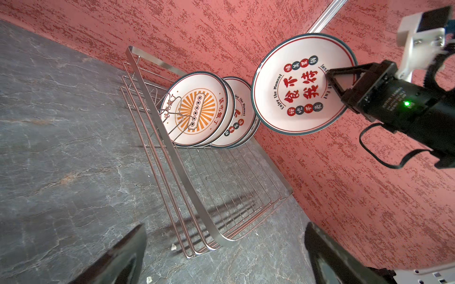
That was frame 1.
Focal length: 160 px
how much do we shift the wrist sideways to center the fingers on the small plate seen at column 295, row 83 15.6 cm right
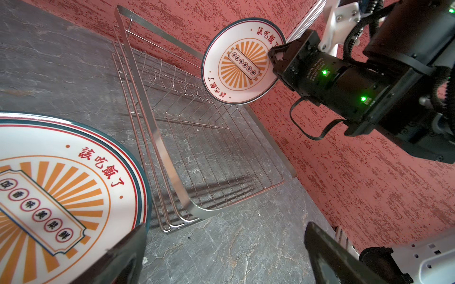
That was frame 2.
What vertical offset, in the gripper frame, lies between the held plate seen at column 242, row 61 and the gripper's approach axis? 7.7 cm up
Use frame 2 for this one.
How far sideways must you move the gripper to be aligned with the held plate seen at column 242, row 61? 4.0 cm right
